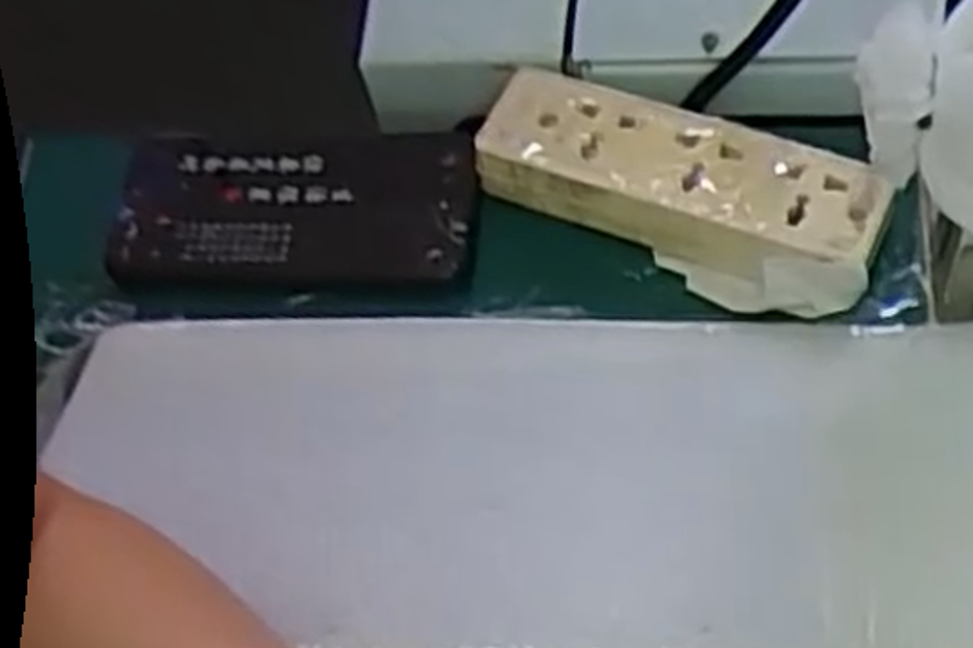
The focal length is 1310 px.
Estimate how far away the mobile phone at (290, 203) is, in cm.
57.4
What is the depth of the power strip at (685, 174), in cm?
54.7
